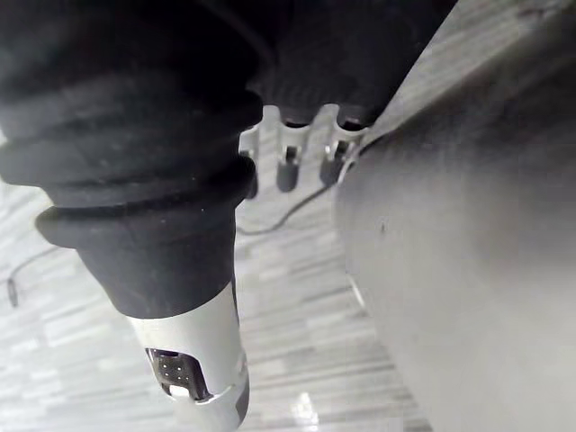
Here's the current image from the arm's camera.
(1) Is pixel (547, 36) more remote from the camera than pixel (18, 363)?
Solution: no
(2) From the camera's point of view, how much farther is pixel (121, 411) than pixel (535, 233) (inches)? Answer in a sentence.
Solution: Depth difference is 29.9 in.
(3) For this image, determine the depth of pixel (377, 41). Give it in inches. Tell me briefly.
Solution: 2.8 in from the camera.
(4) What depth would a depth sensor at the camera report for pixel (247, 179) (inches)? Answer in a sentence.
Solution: It's about 2.5 in away.
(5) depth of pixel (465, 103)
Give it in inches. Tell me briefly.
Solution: Estimated at 3.3 in.
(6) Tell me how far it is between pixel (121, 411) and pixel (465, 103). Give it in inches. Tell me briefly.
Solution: About 43.1 in, straight-line.
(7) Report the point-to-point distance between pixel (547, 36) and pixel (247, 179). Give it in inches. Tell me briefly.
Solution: Roughly 3.1 in in a straight line.
